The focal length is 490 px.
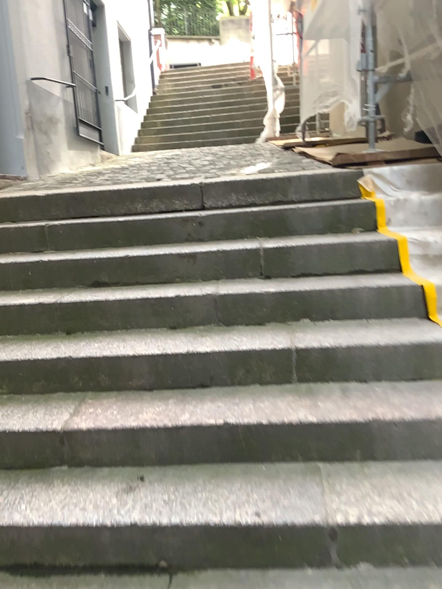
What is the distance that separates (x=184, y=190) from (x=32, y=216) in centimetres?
96

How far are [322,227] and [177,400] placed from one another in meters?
1.35

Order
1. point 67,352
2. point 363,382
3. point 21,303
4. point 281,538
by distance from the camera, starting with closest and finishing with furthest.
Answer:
point 281,538 < point 363,382 < point 67,352 < point 21,303

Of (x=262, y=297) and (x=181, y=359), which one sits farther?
(x=262, y=297)

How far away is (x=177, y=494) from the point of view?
1.58 metres

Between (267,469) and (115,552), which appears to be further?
(267,469)

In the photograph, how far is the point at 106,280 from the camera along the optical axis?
100 inches

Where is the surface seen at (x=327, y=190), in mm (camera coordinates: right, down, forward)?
(643, -584, 2947)

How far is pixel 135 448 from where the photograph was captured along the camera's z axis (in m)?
1.76

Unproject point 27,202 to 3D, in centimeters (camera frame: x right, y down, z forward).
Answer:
(-121, -54, 307)

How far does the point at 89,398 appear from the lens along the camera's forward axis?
1966mm

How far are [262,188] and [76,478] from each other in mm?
1934

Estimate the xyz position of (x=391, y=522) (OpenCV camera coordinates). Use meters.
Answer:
(0.49, 0.67, 1.40)

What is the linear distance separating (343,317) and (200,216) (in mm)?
1135

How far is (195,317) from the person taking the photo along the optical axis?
226cm

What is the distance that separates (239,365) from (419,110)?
1.85 metres

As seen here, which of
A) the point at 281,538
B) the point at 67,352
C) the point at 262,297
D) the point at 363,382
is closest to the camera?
the point at 281,538

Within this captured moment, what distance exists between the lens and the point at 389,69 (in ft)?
9.59

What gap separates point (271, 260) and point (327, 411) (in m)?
0.98

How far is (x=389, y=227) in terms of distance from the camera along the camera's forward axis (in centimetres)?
260

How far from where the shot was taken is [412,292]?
2160 mm

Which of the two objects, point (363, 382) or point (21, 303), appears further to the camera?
point (21, 303)

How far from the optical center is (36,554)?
1.48 metres
